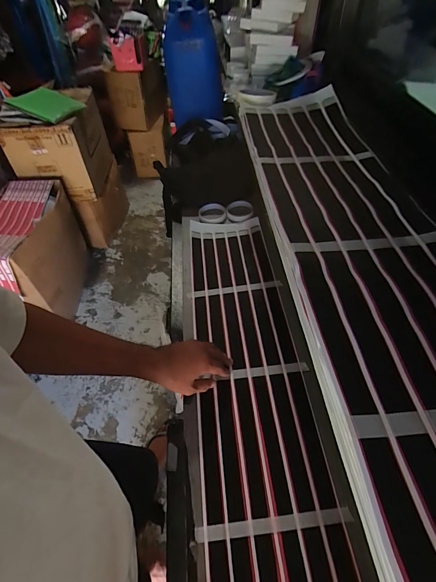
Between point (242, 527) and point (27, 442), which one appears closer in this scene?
point (27, 442)

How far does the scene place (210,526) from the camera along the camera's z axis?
475 mm

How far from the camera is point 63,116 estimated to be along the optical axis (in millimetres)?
1621

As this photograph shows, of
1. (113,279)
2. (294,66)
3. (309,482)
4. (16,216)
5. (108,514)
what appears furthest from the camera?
(113,279)

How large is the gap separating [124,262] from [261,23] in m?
1.489

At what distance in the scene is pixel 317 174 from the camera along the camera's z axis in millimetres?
570

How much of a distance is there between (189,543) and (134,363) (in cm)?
27.5

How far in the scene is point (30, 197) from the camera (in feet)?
5.271

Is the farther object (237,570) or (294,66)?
(294,66)

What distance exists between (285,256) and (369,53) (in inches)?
28.45

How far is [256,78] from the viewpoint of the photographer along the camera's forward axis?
2.827 ft

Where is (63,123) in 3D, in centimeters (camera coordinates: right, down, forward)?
(-76.9, -83.1, 155.2)

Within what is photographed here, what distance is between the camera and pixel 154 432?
1322mm

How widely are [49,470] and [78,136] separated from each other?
1839 mm

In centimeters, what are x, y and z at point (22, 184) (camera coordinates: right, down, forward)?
(-106.2, -57.7, 169.6)

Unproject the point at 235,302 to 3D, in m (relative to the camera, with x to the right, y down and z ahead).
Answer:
(0.042, 0.028, 0.762)

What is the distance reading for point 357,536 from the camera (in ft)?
1.490

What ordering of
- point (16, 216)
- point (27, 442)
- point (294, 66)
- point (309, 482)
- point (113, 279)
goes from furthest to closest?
point (113, 279)
point (16, 216)
point (294, 66)
point (309, 482)
point (27, 442)

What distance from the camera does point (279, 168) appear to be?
0.569 meters

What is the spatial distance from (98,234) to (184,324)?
1519 mm

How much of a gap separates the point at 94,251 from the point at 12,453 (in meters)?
1.997

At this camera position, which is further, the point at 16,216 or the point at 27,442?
the point at 16,216

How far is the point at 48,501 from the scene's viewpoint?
26.0cm
